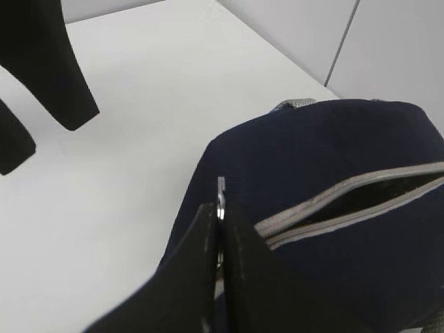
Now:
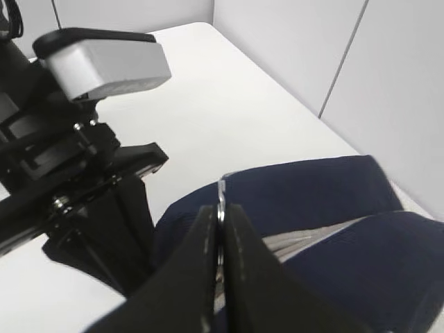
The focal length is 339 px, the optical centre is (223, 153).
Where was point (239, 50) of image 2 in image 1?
[240, 19]
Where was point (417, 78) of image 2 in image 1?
[429, 36]
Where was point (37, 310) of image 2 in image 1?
[41, 284]
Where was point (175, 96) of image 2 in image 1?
[175, 68]
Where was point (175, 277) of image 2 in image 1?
on the gripper
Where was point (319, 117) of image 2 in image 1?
[325, 85]
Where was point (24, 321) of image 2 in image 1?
[28, 295]
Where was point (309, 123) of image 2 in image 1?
[316, 91]
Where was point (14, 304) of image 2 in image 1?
[16, 278]
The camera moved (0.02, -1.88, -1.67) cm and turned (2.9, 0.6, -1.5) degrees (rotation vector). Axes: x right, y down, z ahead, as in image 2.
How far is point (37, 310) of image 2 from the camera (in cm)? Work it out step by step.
Match in image 1: (41, 284)
Lens distortion: small
Corrected for the turn = (41, 284) rotated by (-2.9, -0.6, 1.5) degrees = (29, 300)
Parallax in y = 300 − 310 = -10 px
Pixels from centre = 300 − 153 = 147 px
Depth = (focal length × move down − pixels from centre × move ahead) ÷ parallax = (339 × (-1.88) − 147 × (-1.67)) ÷ (-10) = (-637.32 − (-245.49)) ÷ (-10) = -391.83 ÷ (-10) = 39.2 cm
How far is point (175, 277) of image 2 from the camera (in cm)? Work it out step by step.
Match in image 1: it moves with the camera, so can't triangulate
Depth by eye ≈ 7.4 cm
